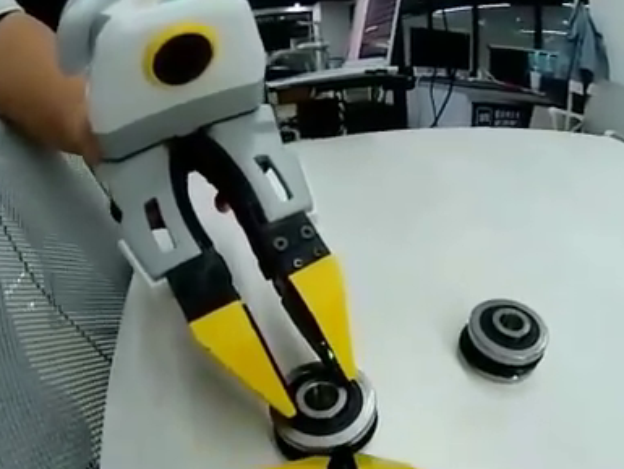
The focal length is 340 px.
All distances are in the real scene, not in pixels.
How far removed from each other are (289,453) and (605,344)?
183mm

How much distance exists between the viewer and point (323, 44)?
3.632m

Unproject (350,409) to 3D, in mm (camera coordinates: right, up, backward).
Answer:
(14, -64, -114)

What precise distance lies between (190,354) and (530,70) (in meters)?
2.988

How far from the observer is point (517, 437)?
106mm

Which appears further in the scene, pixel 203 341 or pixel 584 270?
pixel 584 270

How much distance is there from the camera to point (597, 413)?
0.339ft

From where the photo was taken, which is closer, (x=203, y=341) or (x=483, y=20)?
(x=203, y=341)

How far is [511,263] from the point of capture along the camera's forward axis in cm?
21.6

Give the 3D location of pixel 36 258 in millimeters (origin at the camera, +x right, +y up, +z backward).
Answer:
(-192, -6, -182)

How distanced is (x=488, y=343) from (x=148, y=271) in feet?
0.480

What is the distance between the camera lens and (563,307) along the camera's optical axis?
0.170 m

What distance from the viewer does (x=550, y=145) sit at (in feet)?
1.807

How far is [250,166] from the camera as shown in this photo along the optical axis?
137mm

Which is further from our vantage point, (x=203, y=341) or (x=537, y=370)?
(x=537, y=370)

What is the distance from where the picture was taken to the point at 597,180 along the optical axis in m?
0.380

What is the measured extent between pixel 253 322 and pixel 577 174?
1.703 feet

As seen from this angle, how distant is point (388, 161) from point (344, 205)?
0.494ft

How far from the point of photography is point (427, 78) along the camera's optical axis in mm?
2145

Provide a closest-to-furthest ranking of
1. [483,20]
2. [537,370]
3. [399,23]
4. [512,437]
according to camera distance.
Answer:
[512,437], [537,370], [399,23], [483,20]

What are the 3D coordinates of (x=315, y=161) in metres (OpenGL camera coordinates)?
(0.004, 0.100, -0.463)

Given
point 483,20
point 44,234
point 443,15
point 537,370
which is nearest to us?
point 537,370

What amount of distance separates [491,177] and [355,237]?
22.4cm
